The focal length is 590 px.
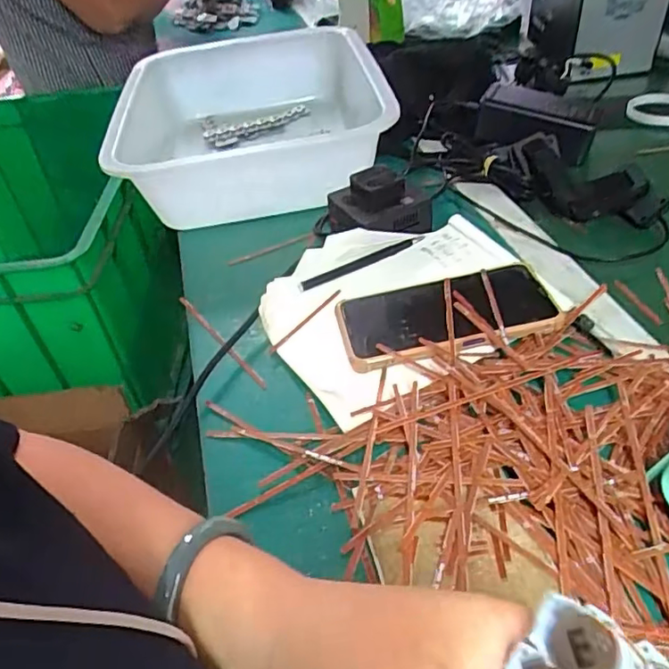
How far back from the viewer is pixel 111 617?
0.176 metres

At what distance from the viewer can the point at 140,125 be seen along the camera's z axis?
88.1 cm

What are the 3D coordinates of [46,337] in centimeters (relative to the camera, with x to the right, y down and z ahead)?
(-36.5, 0.4, 74.1)

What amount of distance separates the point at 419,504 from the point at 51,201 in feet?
3.765

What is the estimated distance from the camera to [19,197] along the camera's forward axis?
121.9 cm

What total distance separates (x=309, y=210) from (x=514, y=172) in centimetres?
21.9

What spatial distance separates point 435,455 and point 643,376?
6.25 inches

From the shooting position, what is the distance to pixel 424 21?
0.967 meters

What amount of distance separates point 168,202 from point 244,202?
0.078 meters

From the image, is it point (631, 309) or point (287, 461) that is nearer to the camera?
point (287, 461)

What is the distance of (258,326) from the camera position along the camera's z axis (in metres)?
0.483

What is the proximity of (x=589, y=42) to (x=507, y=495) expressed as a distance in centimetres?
73.6

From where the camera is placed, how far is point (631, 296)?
478mm

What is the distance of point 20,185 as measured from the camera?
120.7cm

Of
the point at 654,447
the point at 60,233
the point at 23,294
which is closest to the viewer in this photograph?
the point at 654,447

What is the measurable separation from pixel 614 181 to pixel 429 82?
0.896 ft

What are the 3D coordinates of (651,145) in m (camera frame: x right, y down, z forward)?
(0.370, -0.220, 0.683)

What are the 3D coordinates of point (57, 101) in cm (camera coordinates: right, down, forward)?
(-55.4, -46.7, 117.1)

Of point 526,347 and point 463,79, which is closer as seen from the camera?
point 526,347

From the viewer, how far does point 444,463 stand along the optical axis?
0.353 meters

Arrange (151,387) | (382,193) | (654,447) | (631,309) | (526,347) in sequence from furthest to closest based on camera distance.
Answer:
1. (151,387)
2. (382,193)
3. (631,309)
4. (526,347)
5. (654,447)

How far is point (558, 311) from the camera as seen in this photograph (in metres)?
0.436

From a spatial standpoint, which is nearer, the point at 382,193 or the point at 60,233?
the point at 382,193
